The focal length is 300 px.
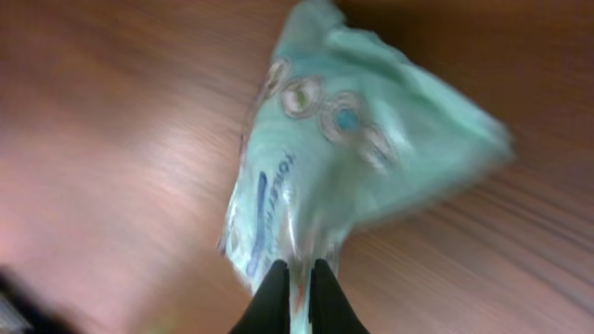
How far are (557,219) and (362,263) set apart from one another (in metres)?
0.078

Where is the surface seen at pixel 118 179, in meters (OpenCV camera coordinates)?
(-0.118, 0.009, 0.201)

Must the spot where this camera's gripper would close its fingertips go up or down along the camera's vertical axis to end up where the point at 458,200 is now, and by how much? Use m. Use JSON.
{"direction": "up", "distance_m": 0.021}

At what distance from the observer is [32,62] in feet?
0.669

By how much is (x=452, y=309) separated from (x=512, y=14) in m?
0.119

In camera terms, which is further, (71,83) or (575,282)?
(71,83)

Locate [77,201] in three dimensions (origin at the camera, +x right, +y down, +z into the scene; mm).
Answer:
(-166, 27, 229)

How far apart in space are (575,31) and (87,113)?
0.246 metres

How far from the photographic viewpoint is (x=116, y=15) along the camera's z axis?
0.164 m

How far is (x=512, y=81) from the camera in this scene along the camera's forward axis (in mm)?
103

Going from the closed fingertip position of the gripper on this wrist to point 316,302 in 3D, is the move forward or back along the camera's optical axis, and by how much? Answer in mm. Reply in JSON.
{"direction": "back", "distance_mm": 28}

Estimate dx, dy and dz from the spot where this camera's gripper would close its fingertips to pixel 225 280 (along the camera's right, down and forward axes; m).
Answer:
(-0.042, 0.036, 0.091)

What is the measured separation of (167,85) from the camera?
0.163 meters

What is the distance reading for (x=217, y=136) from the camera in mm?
159

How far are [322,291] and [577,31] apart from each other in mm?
111

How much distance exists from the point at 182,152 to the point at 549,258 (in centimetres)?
17.6

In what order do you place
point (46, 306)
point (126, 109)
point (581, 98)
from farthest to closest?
point (46, 306) → point (126, 109) → point (581, 98)

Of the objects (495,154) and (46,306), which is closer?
(495,154)

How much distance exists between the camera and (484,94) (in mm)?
107

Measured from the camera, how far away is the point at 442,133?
11.3cm

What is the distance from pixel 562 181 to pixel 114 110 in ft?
0.734

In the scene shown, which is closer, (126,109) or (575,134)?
(575,134)

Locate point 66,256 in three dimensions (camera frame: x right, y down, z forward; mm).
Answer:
(-198, 79, 258)

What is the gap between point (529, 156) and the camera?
10.7cm

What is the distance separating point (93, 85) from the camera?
187 millimetres

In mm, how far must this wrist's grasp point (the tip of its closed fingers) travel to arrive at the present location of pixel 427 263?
70

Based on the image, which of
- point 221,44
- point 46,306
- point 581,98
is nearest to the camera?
point 581,98
